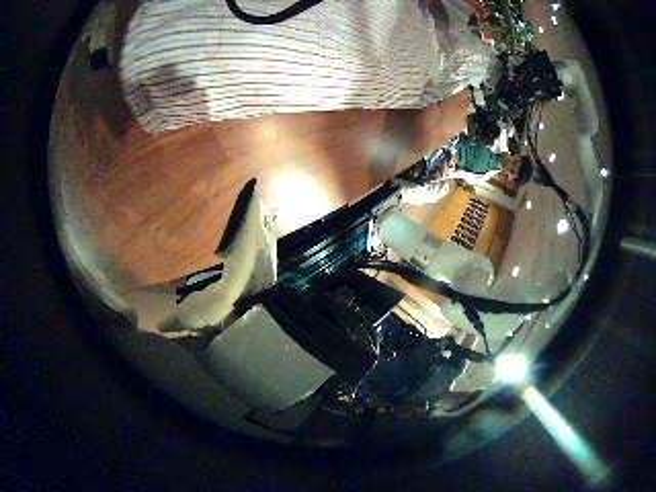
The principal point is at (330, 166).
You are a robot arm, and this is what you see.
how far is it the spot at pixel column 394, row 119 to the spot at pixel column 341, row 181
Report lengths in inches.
My estimate is 4.4 inches.
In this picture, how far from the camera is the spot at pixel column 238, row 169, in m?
0.107 meters.
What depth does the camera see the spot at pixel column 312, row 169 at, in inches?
Approximately 5.8 inches.
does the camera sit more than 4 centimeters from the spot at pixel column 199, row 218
yes
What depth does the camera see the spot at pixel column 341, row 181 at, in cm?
Around 17.5 centimeters.
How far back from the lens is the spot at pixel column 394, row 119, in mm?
197 millimeters, roughly.
